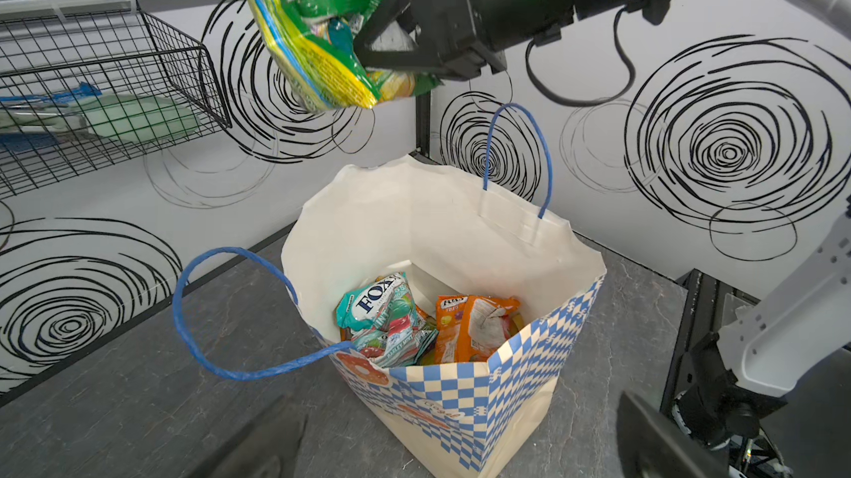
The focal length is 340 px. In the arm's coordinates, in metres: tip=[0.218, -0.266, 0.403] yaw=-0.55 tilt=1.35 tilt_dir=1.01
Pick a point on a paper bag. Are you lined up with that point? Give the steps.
Paper bag: at (451, 410)
Where the gripper would land, going straight down: below the picture
Error right in the picture ≈ 0.007 m
Error up in the picture ≈ 0.070 m
Picture right, in the arm's axes = (cos(yaw), sin(yaw)) = (cos(-0.55), sin(-0.55)) = (0.853, -0.523)
Picture up, in the arm's axes = (-sin(yaw), cos(yaw)) = (0.523, 0.853)
Move = error right · picture right + error up · picture up = 0.007 · (0.853, -0.523) + 0.070 · (0.523, 0.853) = (0.043, 0.056) m
New position = tip + move = (0.218, -0.266) + (0.043, 0.056) = (0.261, -0.210) m
Length of the move = √(0.043² + 0.056²) = 0.071 m
Lined up (within 0.02 m)? 0.071 ≥ 0.02, so no
